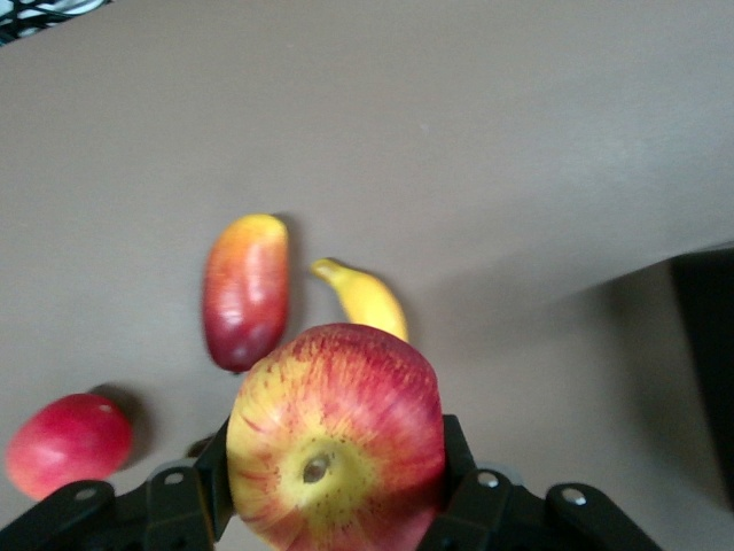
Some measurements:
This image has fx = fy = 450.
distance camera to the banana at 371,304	333 mm
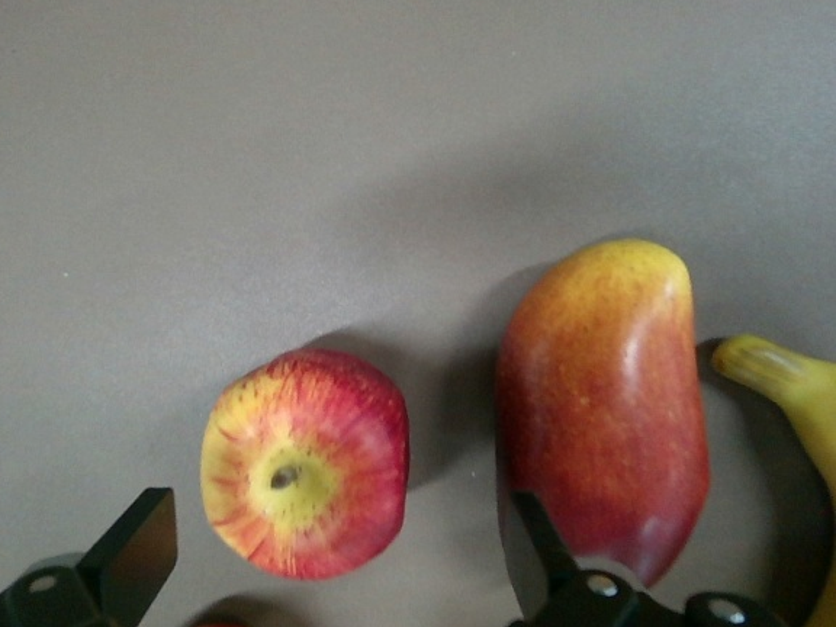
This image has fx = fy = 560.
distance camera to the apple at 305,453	168 mm
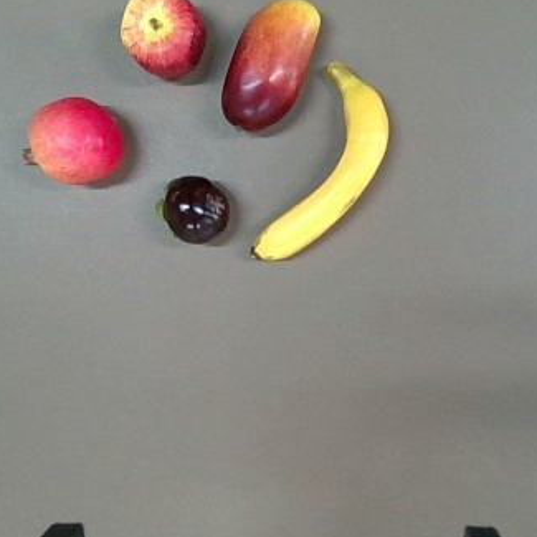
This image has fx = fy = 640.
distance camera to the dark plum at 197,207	563 mm
